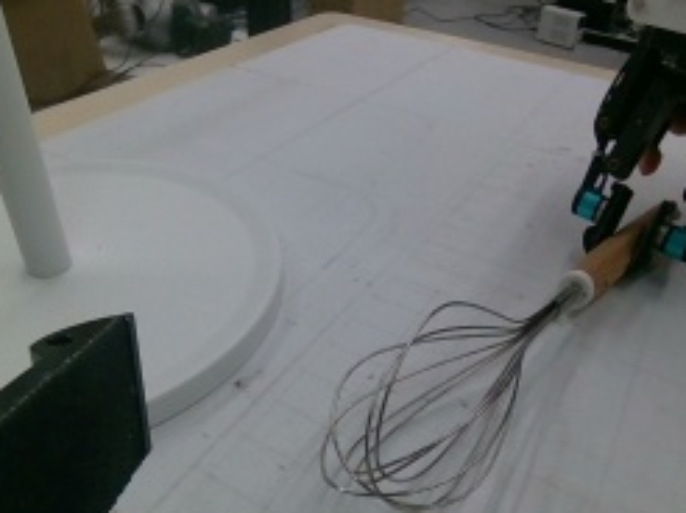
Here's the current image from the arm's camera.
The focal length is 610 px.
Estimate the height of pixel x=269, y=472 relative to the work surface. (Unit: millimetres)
Its height is 0 millimeters.
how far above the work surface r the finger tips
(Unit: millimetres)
The drop is 101 millimeters.
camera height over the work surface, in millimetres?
It's 176 millimeters up.
